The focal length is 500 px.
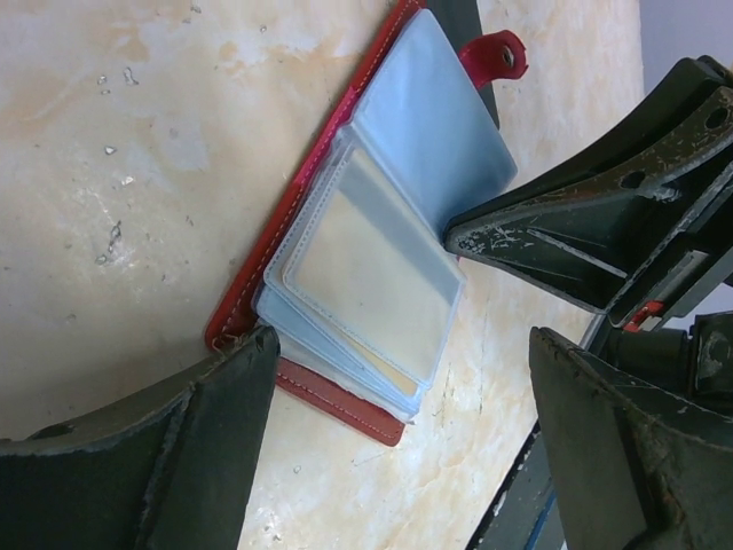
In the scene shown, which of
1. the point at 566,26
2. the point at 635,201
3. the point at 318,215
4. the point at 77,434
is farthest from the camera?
the point at 566,26

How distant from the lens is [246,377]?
123mm

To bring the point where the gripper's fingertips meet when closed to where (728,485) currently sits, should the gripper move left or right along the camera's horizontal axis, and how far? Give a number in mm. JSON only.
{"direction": "right", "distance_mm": 32}

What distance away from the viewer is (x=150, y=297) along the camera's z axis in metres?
0.13

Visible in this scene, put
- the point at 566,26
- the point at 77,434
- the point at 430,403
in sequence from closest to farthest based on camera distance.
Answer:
1. the point at 77,434
2. the point at 430,403
3. the point at 566,26

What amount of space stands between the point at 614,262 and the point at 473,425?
11.9cm

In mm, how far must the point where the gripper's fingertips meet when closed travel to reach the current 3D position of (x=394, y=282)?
48

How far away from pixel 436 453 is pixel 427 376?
54 millimetres

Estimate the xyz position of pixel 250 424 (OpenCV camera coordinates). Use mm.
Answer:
(-29, 38, 126)

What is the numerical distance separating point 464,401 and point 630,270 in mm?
109

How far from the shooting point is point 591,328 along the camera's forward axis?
419 millimetres

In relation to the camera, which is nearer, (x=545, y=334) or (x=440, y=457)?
(x=545, y=334)

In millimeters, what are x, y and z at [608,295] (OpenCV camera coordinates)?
(107, 9, 211)

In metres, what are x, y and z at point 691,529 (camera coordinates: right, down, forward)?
(0.044, 0.034, 0.063)

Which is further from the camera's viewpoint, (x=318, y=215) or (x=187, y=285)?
(x=318, y=215)

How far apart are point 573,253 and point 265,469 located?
0.15m

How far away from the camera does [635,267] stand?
0.648ft

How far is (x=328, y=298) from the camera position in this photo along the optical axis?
0.17m

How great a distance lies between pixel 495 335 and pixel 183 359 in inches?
7.52

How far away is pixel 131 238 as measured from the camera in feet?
0.42

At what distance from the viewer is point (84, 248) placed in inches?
4.69

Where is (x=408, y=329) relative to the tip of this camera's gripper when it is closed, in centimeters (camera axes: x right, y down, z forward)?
(0.7, 0.3, 5.2)

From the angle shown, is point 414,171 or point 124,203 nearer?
point 124,203

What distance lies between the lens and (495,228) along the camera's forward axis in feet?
0.68

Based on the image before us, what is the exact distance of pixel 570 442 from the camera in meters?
0.11

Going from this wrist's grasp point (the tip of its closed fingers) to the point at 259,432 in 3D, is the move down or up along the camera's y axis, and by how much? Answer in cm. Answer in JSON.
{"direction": "down", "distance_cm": 2.3}

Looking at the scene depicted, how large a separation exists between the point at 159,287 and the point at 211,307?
0.65 inches
